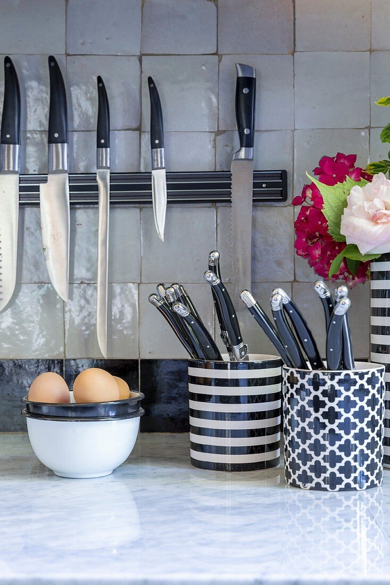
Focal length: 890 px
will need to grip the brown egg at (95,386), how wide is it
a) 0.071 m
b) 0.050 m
b
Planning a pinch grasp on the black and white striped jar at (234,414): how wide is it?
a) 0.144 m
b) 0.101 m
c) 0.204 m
b
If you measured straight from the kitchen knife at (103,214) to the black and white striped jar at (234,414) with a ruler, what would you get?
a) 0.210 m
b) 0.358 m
b
